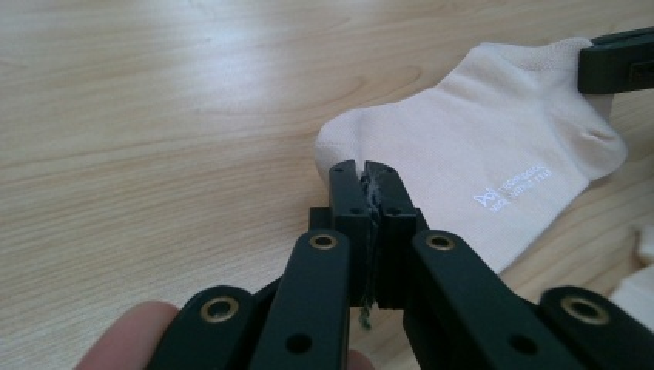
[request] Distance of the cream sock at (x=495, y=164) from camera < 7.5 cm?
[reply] no
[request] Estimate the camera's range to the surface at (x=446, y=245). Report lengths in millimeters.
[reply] 74 mm
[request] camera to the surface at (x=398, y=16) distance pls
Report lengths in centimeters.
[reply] 26.1 cm
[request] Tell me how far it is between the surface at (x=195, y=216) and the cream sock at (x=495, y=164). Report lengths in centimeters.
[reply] 13.4 cm
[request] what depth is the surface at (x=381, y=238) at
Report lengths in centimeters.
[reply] 8.2 cm
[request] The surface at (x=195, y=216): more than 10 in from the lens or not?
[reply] no
